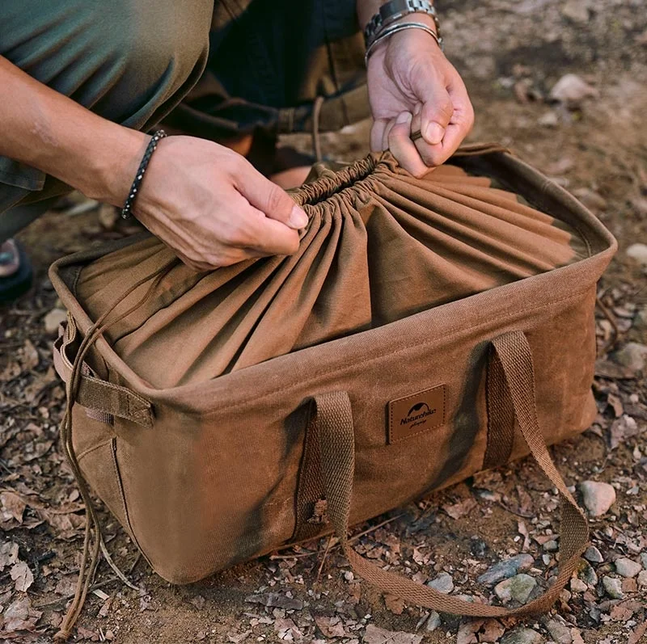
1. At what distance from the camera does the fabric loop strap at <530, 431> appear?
897 millimeters
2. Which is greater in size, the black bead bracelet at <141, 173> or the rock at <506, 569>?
The black bead bracelet
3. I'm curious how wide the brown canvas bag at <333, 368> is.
382 millimeters
